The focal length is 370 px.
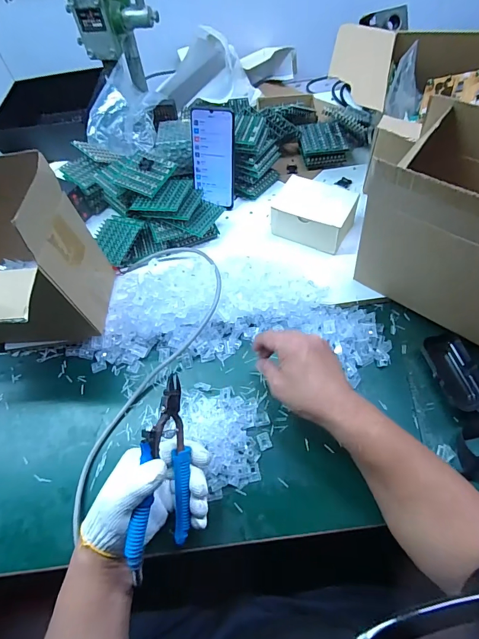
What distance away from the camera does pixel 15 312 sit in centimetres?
39.3

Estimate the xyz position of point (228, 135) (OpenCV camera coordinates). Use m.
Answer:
(-0.018, -0.306, 0.608)

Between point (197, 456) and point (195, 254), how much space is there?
0.339 m

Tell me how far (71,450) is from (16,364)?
0.583ft

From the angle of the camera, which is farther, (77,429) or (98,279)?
(98,279)

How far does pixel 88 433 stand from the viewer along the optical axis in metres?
0.501

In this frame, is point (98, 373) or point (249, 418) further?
point (98, 373)

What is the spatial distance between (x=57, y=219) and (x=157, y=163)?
0.796 ft

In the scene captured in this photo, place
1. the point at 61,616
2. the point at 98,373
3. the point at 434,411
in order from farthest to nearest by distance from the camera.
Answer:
the point at 98,373 → the point at 434,411 → the point at 61,616

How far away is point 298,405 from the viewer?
0.412 metres

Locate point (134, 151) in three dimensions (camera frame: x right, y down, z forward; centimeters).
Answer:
(-18.9, -30.2, 65.7)

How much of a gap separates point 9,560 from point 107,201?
1.850 feet

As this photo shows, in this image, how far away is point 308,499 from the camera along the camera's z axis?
0.451 m

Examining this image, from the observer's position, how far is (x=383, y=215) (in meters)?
0.439

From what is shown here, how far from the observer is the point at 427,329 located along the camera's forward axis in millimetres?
534

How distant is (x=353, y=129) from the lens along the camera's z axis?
704 mm

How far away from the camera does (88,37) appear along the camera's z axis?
1.875ft

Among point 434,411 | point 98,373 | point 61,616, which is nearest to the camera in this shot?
point 61,616

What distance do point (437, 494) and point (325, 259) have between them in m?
0.366

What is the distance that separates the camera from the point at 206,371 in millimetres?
536

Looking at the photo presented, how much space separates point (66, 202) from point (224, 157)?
28.2 centimetres

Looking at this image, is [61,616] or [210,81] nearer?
[61,616]

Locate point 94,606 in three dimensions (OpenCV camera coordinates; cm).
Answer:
(-15.0, 29.6, 37.7)
